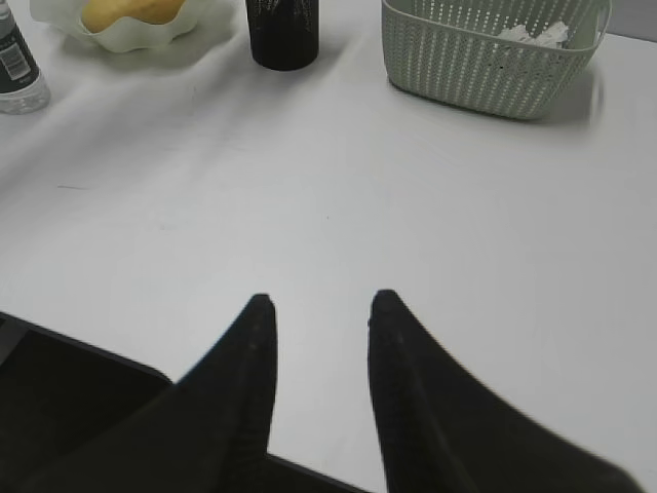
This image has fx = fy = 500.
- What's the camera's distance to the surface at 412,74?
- 50.9 cm.
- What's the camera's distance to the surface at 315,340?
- 36.0 cm.
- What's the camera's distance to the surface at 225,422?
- 7.0 cm.
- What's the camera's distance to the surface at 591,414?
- 33.2 cm.
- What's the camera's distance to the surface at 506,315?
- 37.5 cm.
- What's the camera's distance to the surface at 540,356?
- 35.6 cm.
